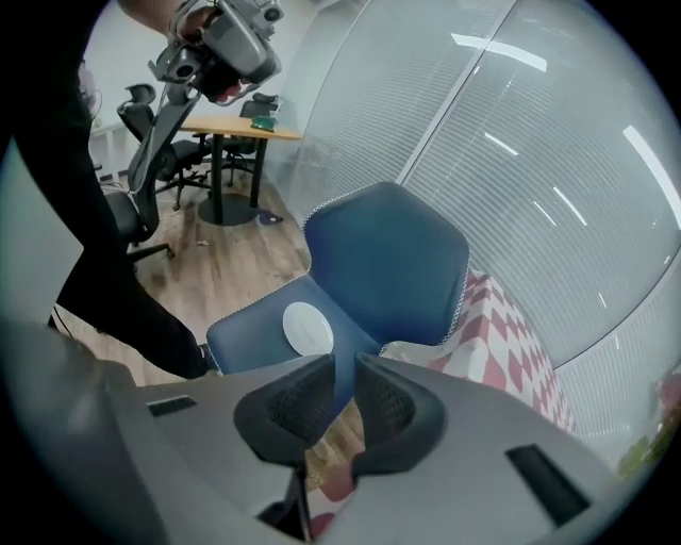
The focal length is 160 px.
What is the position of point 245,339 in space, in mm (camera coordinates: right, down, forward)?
(-258, 166, 366)

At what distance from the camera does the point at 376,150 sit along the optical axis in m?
0.751

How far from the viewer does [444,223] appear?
335 mm

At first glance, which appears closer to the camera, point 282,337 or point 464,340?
point 464,340

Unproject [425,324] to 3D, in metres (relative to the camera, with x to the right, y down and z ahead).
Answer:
(0.196, 0.119, 0.360)

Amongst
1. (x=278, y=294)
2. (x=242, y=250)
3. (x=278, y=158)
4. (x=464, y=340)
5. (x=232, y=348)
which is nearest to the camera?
(x=464, y=340)

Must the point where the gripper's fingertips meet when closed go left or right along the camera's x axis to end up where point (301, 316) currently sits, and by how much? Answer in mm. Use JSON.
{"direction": "left", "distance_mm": 119}

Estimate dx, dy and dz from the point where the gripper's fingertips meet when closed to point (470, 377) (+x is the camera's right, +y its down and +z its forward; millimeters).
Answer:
(159, 69, 38)

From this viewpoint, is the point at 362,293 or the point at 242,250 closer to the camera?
the point at 362,293

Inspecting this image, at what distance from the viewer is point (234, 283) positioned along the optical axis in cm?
88.7

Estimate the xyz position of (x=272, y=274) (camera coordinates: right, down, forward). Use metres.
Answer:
(-0.490, -0.008, 1.053)

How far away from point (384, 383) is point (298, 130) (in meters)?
1.884

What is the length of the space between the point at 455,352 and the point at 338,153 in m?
1.220

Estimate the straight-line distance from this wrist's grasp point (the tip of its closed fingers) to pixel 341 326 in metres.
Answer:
0.412

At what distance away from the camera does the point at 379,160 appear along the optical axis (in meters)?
0.757

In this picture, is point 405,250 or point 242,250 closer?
point 405,250

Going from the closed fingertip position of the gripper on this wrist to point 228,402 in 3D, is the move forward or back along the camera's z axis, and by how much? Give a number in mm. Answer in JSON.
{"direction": "back", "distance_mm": 67}

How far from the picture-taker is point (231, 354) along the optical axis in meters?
0.328

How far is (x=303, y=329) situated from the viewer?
17.36 inches

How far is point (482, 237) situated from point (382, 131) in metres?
0.732

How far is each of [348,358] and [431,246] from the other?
1.244 feet

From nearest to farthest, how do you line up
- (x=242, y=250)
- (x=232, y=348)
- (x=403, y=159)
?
1. (x=232, y=348)
2. (x=403, y=159)
3. (x=242, y=250)

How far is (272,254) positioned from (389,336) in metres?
1.028

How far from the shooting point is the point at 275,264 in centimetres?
111.2

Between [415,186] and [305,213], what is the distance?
3.330 ft

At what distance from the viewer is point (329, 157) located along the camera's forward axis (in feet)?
3.340

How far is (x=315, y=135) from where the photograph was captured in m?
1.062
